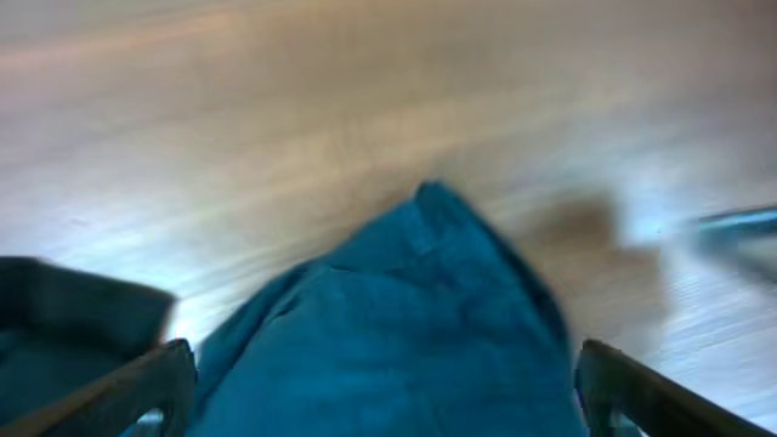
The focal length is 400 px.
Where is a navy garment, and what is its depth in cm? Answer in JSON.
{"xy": [401, 339], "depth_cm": 29.7}
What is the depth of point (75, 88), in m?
0.315
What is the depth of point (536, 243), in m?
0.330
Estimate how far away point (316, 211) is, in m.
0.317
